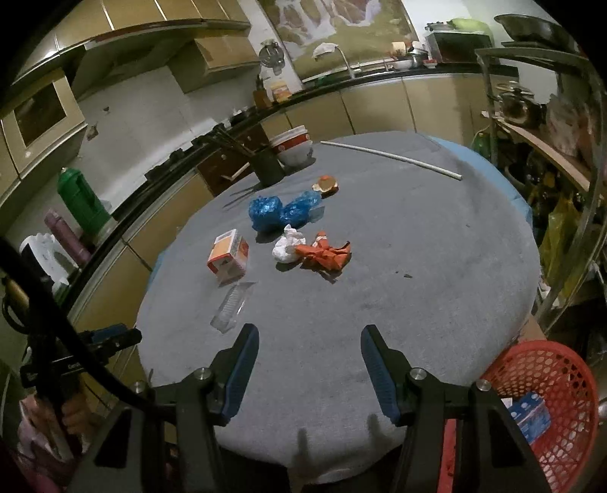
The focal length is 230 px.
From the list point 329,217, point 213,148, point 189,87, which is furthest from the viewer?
point 189,87

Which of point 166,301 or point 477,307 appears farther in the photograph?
point 166,301

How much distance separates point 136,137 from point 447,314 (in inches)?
64.55

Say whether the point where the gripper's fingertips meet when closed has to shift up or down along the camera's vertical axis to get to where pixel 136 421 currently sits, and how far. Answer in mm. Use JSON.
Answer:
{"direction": "down", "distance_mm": 19}

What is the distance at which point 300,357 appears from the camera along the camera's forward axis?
0.233m

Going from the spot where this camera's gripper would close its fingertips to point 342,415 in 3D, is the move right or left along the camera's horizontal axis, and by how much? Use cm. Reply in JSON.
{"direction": "right", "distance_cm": 3.1}

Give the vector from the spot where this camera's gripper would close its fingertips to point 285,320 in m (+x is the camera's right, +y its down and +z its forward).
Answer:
(-0.025, 0.028, 0.146)

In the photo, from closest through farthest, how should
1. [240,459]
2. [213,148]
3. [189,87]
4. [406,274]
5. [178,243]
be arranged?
[240,459], [406,274], [178,243], [213,148], [189,87]

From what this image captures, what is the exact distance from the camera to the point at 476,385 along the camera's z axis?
0.204ft

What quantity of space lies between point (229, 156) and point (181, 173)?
0.294m

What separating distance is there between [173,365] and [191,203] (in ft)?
2.355

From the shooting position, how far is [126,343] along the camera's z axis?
21.9 cm

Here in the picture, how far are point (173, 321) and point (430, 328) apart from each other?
0.396m

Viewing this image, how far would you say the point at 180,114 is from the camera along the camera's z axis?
48.36 inches

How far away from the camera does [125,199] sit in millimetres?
989

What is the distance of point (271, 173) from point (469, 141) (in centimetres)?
141.2

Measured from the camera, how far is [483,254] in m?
0.211

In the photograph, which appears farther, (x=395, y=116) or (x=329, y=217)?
(x=395, y=116)

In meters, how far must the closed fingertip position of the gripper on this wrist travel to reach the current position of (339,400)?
0.106

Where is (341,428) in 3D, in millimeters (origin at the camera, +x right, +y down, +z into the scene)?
(31, 140, 165)

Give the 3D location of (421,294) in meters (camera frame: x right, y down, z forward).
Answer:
(0.122, 0.030, 0.221)

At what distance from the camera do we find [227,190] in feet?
2.479

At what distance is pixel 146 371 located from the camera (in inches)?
11.82

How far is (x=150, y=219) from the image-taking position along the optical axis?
672mm

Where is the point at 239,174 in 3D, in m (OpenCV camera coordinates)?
(-0.308, -0.433, 1.003)

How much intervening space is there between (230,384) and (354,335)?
17.1cm

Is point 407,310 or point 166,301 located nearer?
point 407,310
